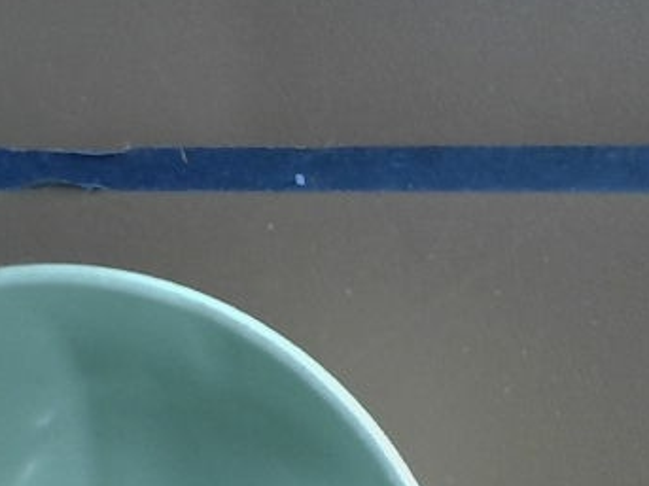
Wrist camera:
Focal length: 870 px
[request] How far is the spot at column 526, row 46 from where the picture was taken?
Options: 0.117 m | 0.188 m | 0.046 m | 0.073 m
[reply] 0.188 m
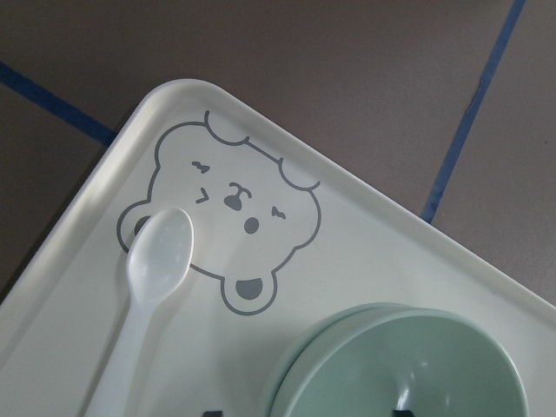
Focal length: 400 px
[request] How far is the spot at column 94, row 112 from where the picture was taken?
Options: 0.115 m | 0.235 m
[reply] 0.235 m
